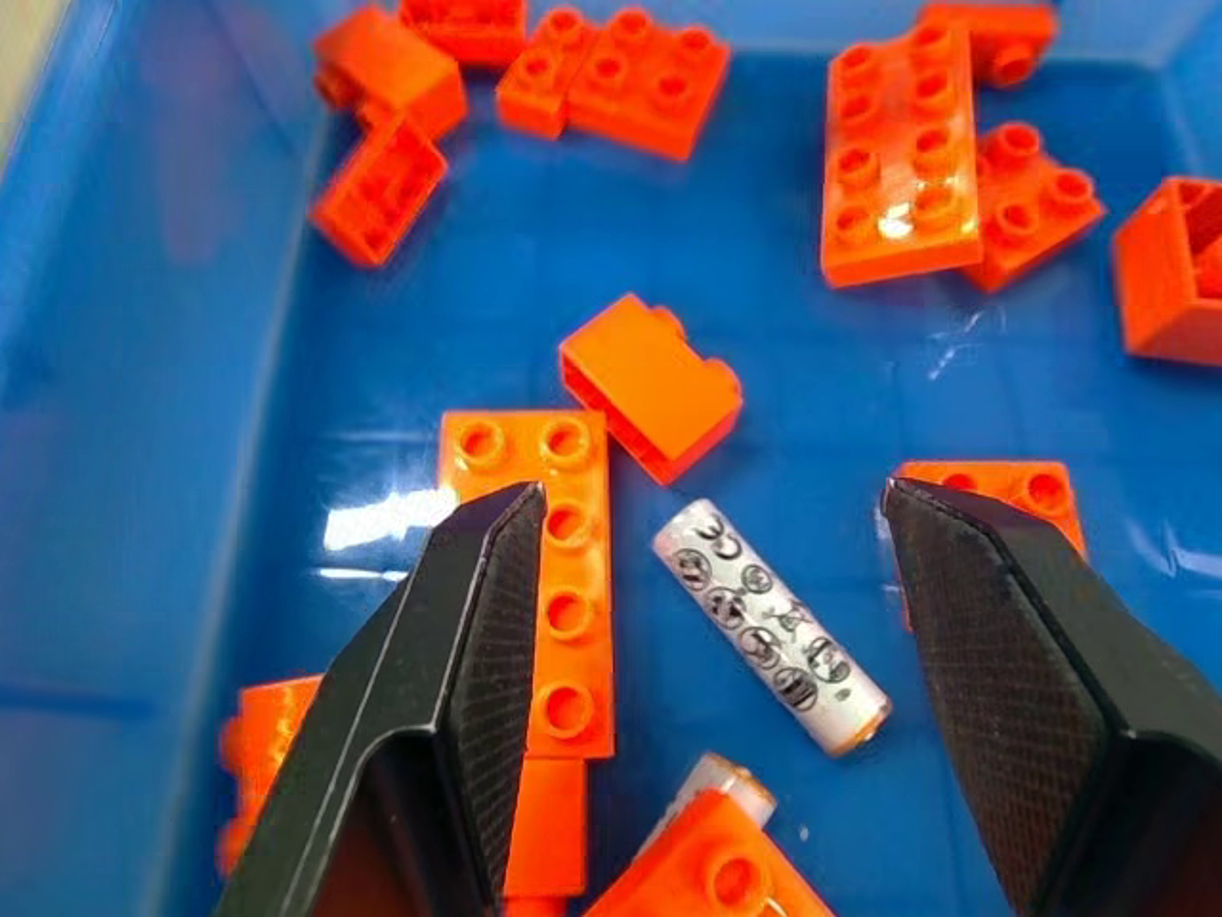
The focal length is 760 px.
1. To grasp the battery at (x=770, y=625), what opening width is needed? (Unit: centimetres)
1.4 centimetres.
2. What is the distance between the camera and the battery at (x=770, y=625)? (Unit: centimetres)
12.9 centimetres.
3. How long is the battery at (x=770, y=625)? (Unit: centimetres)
4.9 centimetres.
